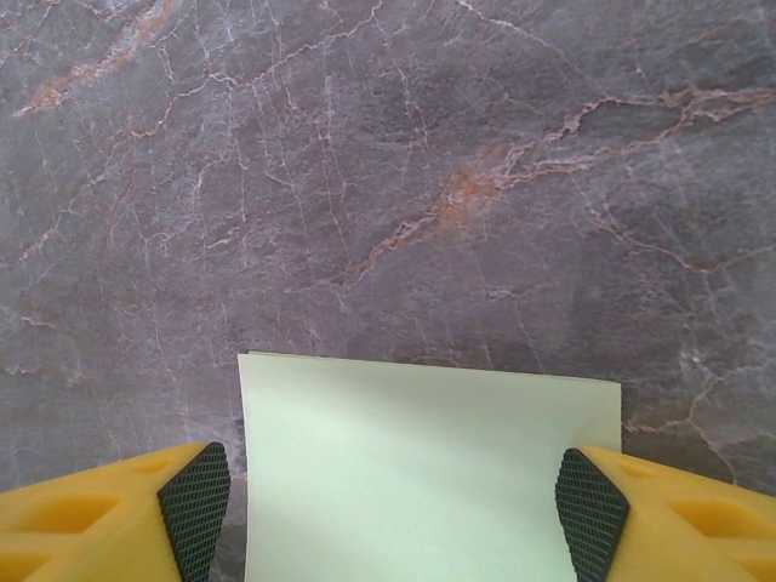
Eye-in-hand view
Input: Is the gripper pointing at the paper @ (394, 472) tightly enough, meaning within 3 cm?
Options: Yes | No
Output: Yes
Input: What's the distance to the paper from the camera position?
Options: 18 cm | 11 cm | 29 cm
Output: 11 cm
